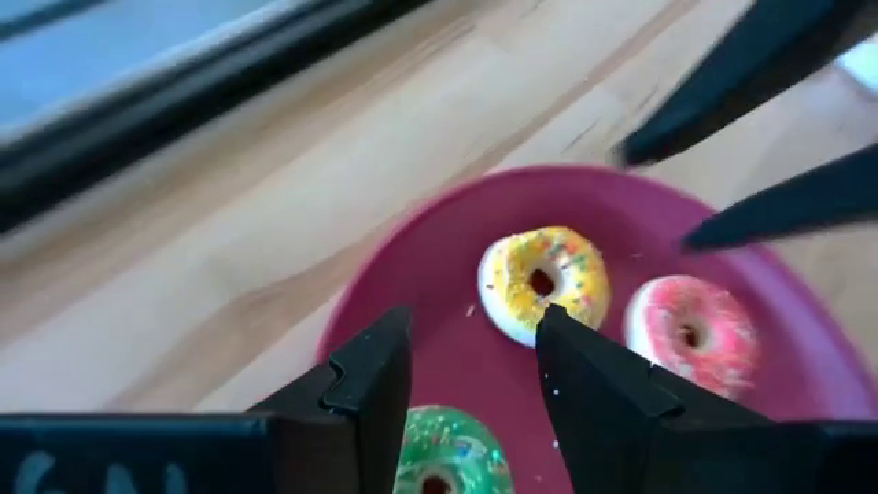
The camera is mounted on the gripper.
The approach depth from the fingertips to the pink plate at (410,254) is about 5.1cm.
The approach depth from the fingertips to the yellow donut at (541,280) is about 5.8cm.
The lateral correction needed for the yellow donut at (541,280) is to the right.
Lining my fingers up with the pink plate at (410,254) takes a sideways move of 2.1cm to the left.
